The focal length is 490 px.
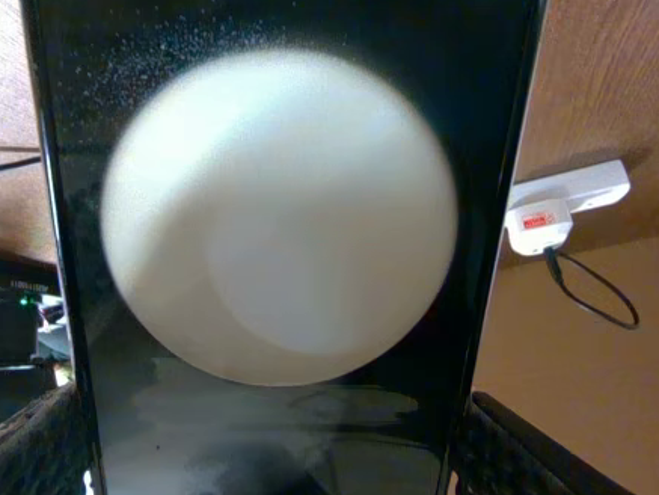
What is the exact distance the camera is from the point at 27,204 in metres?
0.336

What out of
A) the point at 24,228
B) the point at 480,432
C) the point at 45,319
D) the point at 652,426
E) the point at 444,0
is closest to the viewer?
the point at 444,0

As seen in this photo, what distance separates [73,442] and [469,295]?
0.073 metres

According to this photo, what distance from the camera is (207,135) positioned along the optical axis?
0.238ft

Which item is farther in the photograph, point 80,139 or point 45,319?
point 45,319

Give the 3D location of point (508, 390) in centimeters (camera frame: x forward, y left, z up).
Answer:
(78.6, -27.5, -22.0)

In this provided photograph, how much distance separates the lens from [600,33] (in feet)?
0.898

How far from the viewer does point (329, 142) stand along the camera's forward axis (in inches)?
2.95

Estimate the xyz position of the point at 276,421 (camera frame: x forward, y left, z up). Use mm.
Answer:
(92, 10, -33)

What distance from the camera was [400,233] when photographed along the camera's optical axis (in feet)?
0.266

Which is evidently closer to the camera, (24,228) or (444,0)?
(444,0)

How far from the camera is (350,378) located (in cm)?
9.0

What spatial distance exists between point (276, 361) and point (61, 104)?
0.179 feet

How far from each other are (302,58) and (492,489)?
7.7 cm

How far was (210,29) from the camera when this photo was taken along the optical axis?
2.64 inches

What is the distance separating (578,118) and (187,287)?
360 mm

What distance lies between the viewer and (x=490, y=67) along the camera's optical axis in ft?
0.239

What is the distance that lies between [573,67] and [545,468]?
11.36 inches

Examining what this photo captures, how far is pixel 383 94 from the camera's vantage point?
0.239 feet

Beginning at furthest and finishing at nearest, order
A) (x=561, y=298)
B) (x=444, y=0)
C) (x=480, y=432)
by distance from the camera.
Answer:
(x=561, y=298) > (x=480, y=432) > (x=444, y=0)

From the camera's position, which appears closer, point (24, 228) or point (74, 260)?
point (74, 260)

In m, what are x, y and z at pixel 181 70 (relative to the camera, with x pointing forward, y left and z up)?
(0.069, 0.021, 0.026)

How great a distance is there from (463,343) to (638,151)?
1.446 ft
